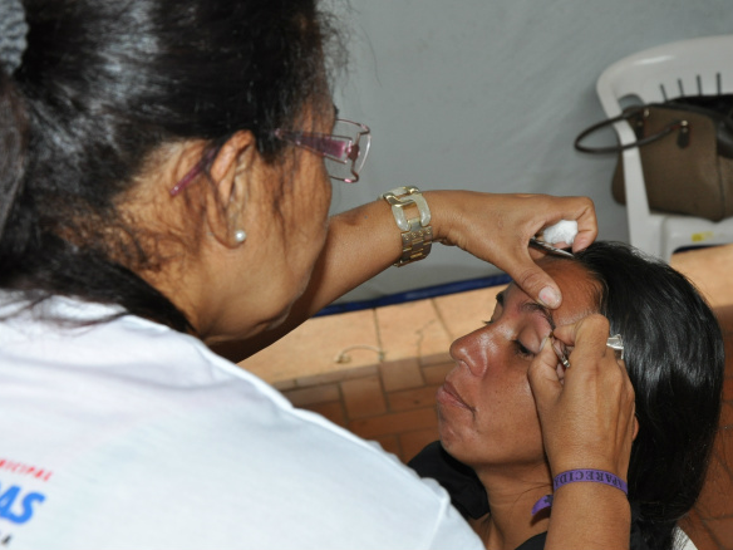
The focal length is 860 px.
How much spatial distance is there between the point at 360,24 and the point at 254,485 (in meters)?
2.84

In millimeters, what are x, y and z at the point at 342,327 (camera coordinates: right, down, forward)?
(-117, 249, 4103)

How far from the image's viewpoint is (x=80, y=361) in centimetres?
90

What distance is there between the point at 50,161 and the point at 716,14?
11.2 feet

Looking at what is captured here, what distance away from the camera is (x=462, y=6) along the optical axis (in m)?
3.49

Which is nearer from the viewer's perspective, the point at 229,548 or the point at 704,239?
the point at 229,548

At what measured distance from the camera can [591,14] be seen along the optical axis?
11.6 feet

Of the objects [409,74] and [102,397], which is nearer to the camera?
[102,397]

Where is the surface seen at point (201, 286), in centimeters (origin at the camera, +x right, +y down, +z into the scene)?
(-20, 1, 106)

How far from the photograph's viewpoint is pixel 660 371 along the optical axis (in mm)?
1582

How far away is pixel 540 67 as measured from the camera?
3622 millimetres

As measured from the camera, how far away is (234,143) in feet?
3.16

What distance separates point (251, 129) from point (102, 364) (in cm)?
31

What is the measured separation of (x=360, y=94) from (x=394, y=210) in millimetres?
1906

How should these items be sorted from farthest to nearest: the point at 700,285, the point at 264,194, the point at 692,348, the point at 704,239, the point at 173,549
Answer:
1. the point at 700,285
2. the point at 704,239
3. the point at 692,348
4. the point at 264,194
5. the point at 173,549

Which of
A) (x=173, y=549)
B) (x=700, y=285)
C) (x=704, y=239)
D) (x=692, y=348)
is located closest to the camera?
(x=173, y=549)

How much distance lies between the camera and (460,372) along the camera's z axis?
1701 mm

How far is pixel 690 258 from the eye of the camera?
14.0ft

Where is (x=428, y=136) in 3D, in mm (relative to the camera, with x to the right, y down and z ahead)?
(269, -600, 3701)

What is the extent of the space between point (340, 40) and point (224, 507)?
2.19 ft

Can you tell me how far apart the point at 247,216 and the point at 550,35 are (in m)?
2.85

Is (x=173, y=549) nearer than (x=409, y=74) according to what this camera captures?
Yes

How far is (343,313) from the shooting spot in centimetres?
420
